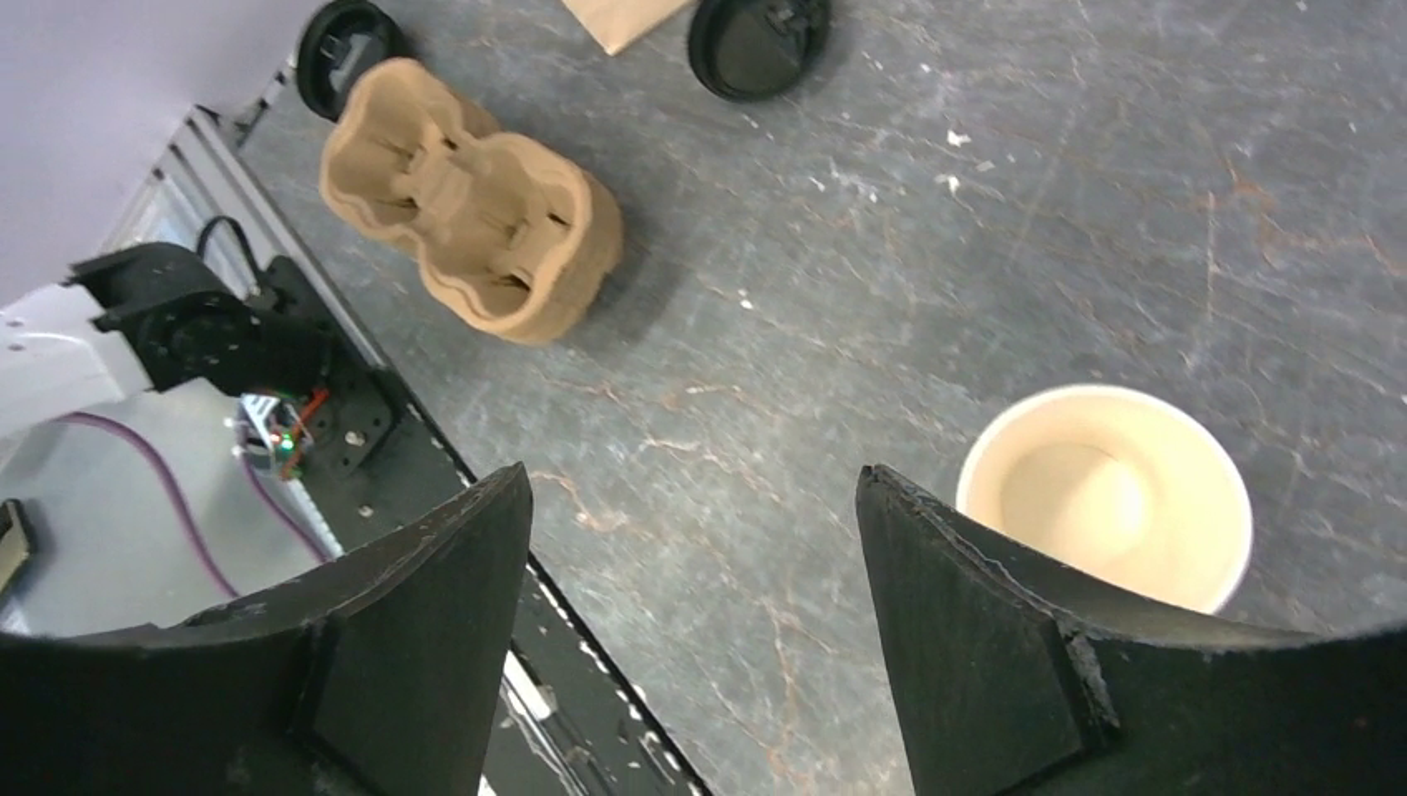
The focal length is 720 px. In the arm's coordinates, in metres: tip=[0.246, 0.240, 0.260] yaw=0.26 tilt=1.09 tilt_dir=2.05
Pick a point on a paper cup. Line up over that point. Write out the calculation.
Paper cup: at (1100, 476)
Where the gripper would land: (883, 502)
Gap right in the image ≈ 0.101 m
Gap up in the image ≈ 0.010 m
Image right, in the arm's axes = (cos(yaw), sin(yaw)) = (cos(0.26), sin(0.26)) = (0.966, 0.257)
Image up, in the arm's axes = (-sin(yaw), cos(yaw)) = (-0.257, 0.966)
Move = gap right × image right + gap up × image up = 0.101 × (0.966, 0.257) + 0.010 × (-0.257, 0.966) = (0.095, 0.036) m
New position = tip + move = (0.246, 0.240) + (0.095, 0.036) = (0.341, 0.276) m
Distance to move = √(0.095² + 0.036²) = 0.102 m
Already lined up (within 0.02 m)? 0.102 ≥ 0.02, so no
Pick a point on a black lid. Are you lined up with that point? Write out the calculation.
Black lid: at (754, 37)
Where the gripper would land: (883, 502)
Gap right in the image ≈ -0.064 m
Gap up in the image ≈ 0.281 m
Image right, in the arm's axes = (cos(yaw), sin(yaw)) = (cos(0.26), sin(0.26)) = (0.966, 0.257)
Image up, in the arm's axes = (-sin(yaw), cos(yaw)) = (-0.257, 0.966)
Move = gap right × image right + gap up × image up = -0.064 × (0.966, 0.257) + 0.281 × (-0.257, 0.966) = (-0.134, 0.255) m
New position = tip + move = (0.246, 0.240) + (-0.134, 0.255) = (0.112, 0.495) m
Distance to move = √((-0.134)² + 0.255²) = 0.288 m
Lined up (within 0.02 m)? 0.288 ≥ 0.02, so no
